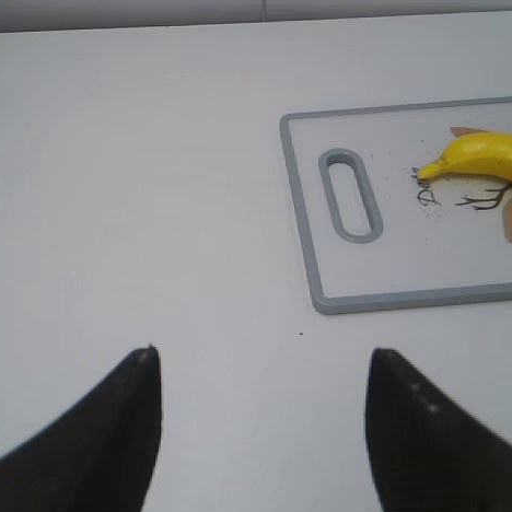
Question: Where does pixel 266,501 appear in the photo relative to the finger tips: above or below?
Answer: Below

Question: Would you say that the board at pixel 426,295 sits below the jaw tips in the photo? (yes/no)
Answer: No

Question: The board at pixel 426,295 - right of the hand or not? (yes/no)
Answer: Yes

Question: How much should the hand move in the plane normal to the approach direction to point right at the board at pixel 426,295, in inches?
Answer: Right by 4.8 inches; down by 3.9 inches

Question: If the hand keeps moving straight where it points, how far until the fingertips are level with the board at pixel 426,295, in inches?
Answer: 10.0 inches

